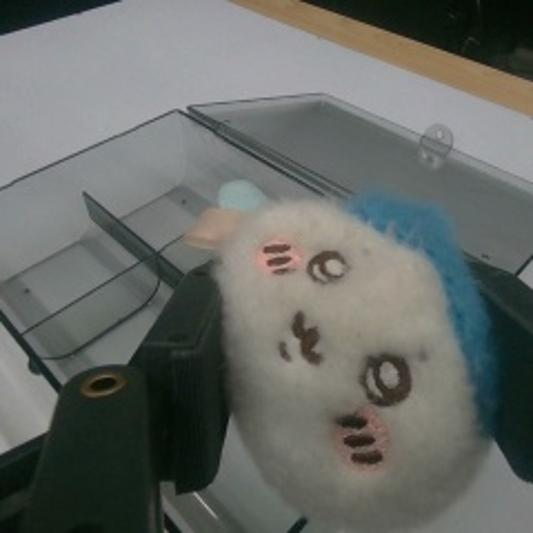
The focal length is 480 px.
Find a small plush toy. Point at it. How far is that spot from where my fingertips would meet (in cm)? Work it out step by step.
Where the fingertips would meet: pixel (330, 303), depth ≈ 11.2 cm
Small plush toy: pixel (389, 443), depth ≈ 7.6 cm
Ahead = object depth − fingertip depth = 7.6 − 11.2 = -3.6 cm
Right of the fingertips ≈ 0.6 cm
Down from the fingertips ≈ 1.9 cm
Straight-line distance = √(ahead² + right² + down²) = √((-3.6)² + 0.6² + 1.9²) = 4.1 cm
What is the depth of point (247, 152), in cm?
22.9
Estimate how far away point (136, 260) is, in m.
0.238
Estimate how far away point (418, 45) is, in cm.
47.5
